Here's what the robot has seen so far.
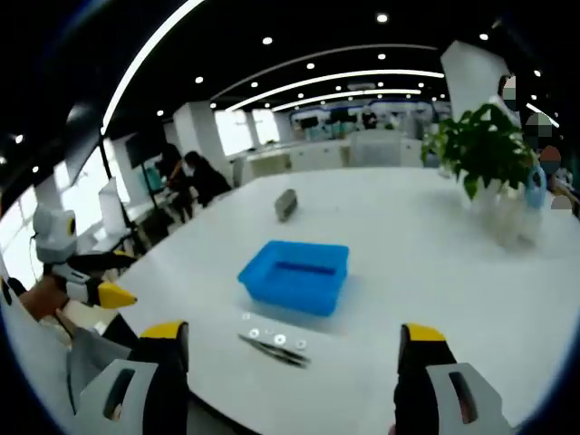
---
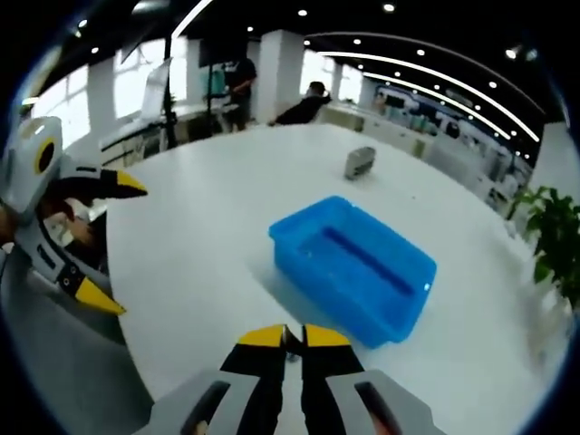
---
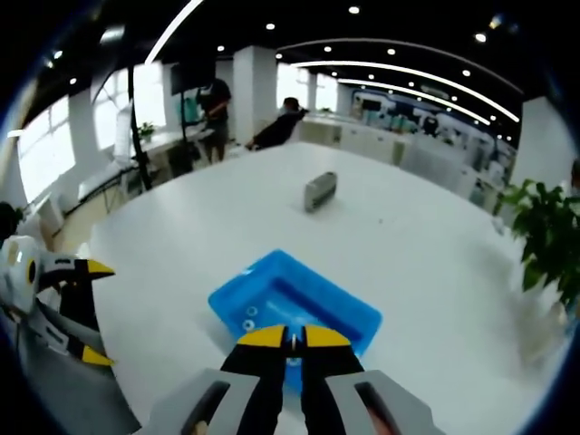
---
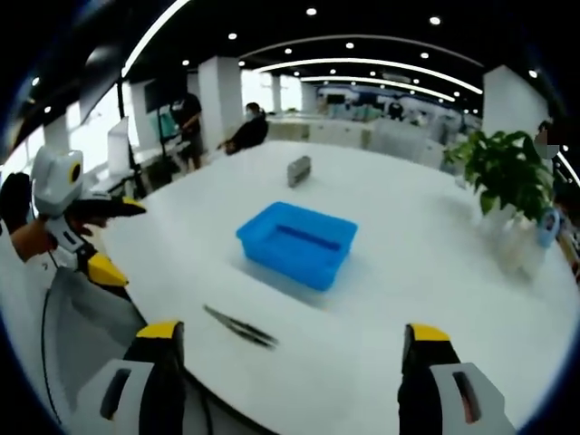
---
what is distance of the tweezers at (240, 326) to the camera The tweezers at (240, 326) sits about 22.8cm away.
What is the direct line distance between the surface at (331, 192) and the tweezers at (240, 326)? Just about 42.3cm.
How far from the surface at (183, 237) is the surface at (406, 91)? 479.5cm or so.
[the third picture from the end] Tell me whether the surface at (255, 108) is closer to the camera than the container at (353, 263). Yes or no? No
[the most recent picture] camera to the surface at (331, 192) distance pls Roughly 53.0cm from the viewpoint.
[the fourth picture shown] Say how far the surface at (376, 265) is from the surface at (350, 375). Looks like 19.0cm.
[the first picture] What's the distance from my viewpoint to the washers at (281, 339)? The depth is 25.3cm.
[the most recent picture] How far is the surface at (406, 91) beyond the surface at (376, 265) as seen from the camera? by 254.3cm
